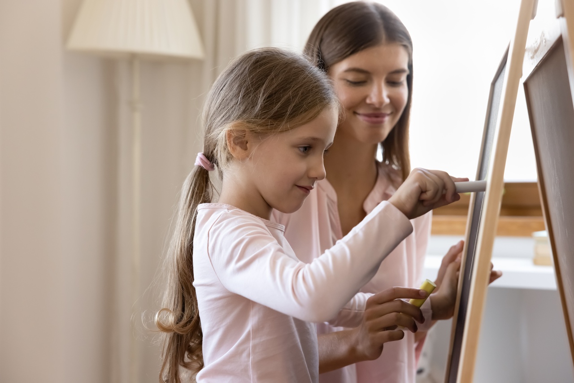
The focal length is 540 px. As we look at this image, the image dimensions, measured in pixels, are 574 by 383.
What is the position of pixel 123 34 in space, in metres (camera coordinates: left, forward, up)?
(0.51, 1.70, 0.49)

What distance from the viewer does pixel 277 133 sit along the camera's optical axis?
2.68 ft

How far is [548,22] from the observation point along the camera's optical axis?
2.02ft

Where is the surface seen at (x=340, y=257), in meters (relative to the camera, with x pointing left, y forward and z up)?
(-0.07, 0.66, -0.08)

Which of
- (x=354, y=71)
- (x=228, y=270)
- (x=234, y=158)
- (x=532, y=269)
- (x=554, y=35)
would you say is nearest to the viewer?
(x=554, y=35)

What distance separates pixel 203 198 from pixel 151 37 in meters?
0.95

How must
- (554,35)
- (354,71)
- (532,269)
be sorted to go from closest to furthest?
1. (554,35)
2. (354,71)
3. (532,269)

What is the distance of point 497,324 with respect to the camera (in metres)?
2.01

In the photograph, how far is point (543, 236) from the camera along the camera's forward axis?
188cm

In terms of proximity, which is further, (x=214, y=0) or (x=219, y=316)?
(x=214, y=0)

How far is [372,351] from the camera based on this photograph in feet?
2.94

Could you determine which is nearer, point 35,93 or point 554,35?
point 554,35

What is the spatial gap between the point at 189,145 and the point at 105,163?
36 centimetres

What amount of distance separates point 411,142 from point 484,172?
1.28 m

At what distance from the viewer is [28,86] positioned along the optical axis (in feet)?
6.16

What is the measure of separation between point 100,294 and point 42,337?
0.25 meters

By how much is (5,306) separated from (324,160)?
1.40 meters

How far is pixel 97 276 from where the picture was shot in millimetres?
2080

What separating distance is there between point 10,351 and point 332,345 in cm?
149

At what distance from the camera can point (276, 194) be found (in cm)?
83

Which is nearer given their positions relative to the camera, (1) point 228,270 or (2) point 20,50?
(1) point 228,270

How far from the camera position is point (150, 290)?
2119 mm

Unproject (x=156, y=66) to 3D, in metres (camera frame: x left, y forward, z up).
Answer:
(0.50, 2.08, 0.48)
